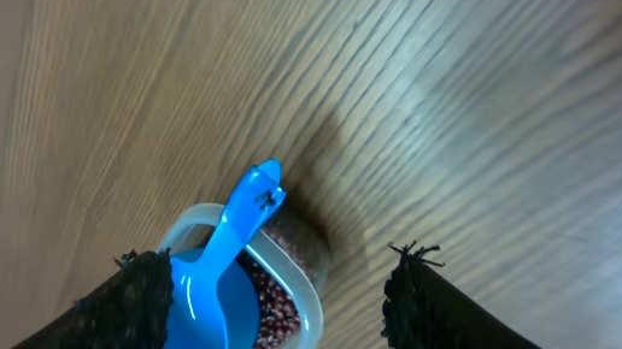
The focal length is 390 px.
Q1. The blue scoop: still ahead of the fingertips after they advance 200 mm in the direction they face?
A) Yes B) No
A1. B

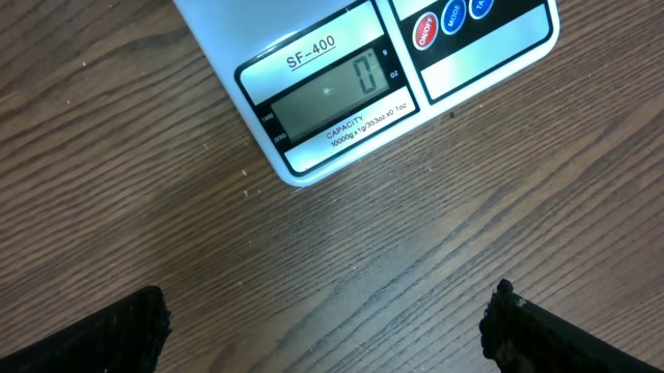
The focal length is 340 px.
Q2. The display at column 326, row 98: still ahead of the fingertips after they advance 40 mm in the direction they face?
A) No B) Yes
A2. B

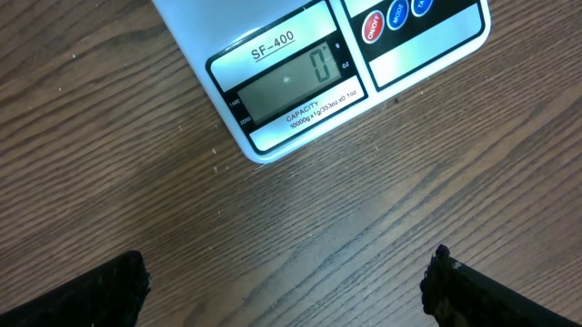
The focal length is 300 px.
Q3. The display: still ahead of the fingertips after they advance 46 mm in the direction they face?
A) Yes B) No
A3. A

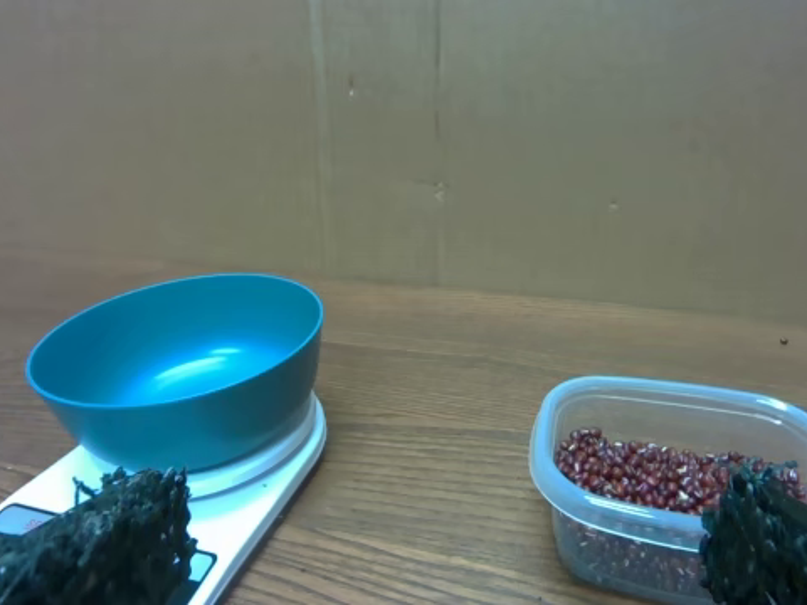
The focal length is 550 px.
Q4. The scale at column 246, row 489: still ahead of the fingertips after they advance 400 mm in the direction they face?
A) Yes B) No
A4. B

